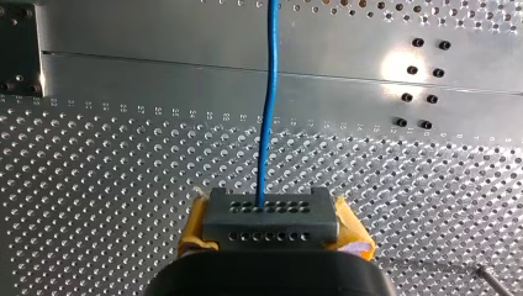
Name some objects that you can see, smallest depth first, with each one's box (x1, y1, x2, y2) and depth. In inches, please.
1. black screw: [438, 41, 451, 51], 16.2 in
2. black metal plate: [0, 2, 42, 97], 16.3 in
3. black screw: [0, 83, 14, 91], 16.6 in

